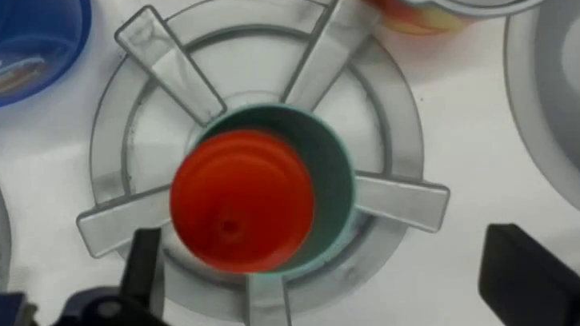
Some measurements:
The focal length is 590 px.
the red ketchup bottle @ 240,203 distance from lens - 0.144 meters.
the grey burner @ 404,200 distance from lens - 0.221 meters.
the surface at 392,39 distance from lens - 0.240 meters.
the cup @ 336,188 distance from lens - 0.163 meters.
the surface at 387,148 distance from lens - 0.239 meters.
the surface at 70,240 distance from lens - 0.236 meters.
